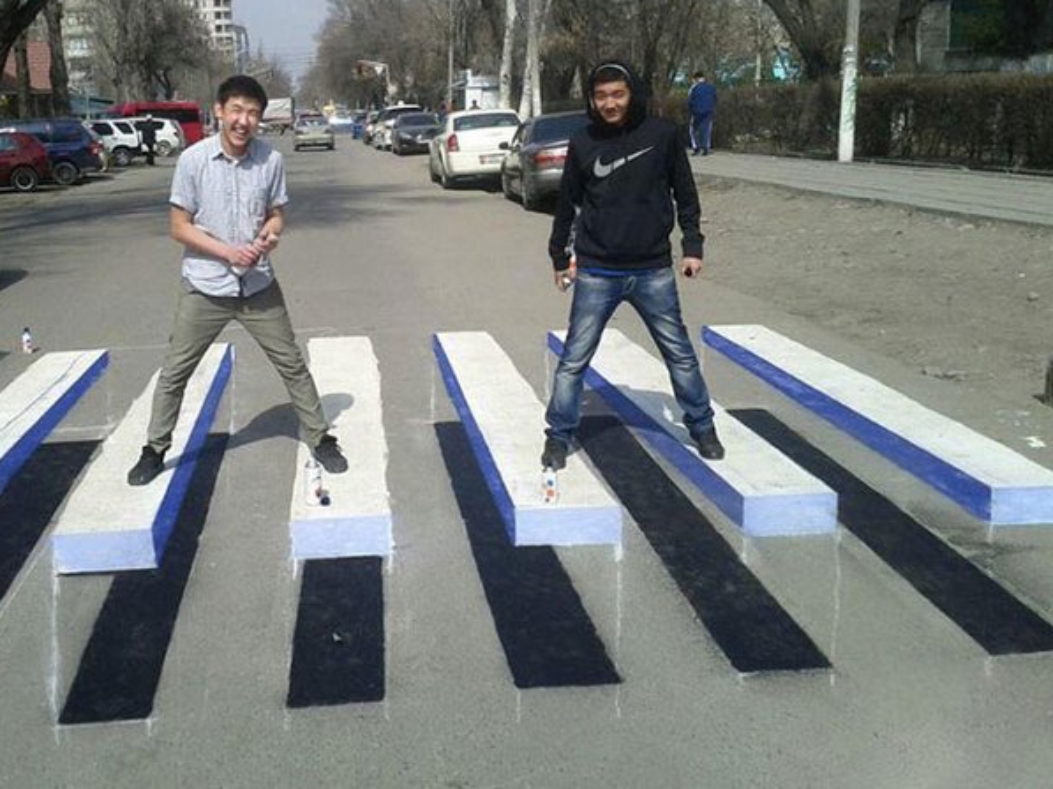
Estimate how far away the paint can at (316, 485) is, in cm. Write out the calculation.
Opposite edges: (313, 458), (319, 505)
Physical size ≈ 21.0 cm
Size in the image = √((319 − 313)² + (505 − 458)²) = 47 px
Focal length ≈ 1160 px
Depth = focal length × physical size / size in the image = 1160 × 21.0 / 47 = 518.3 cm
